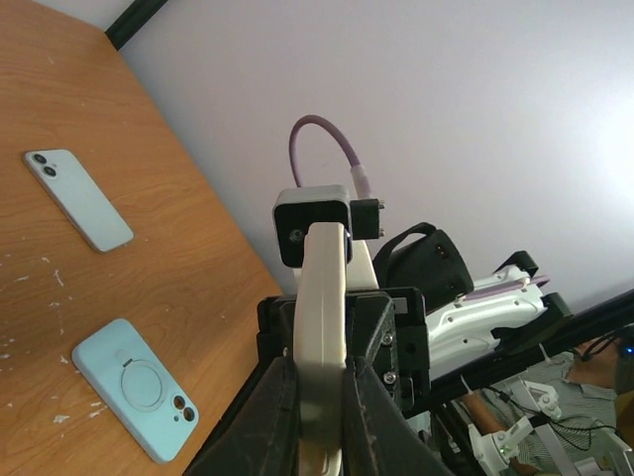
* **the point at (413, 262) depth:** 0.304 m
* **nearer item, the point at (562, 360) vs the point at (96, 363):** The point at (96, 363)
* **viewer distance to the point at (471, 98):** 0.704 m
